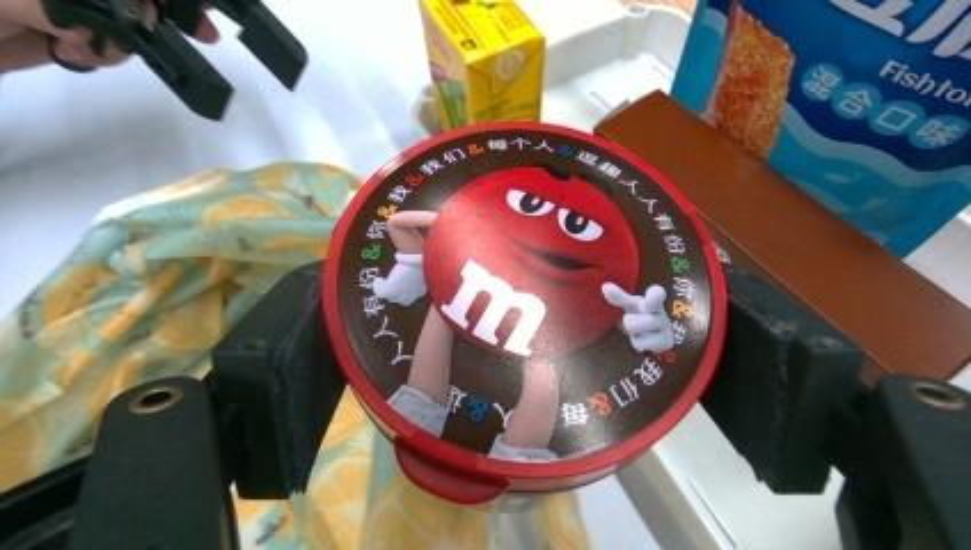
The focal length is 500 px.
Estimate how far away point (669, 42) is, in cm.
36.0
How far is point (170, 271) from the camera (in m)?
0.251
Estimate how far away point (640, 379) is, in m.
0.074
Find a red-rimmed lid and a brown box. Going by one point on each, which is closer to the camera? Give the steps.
Red-rimmed lid: pixel (523, 283), depth ≈ 8.0 cm
Brown box: pixel (784, 237), depth ≈ 22.3 cm
Compare the depths: 8.0 < 22.3
Answer: red-rimmed lid
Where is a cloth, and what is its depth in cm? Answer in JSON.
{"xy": [129, 340], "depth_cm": 24.5}
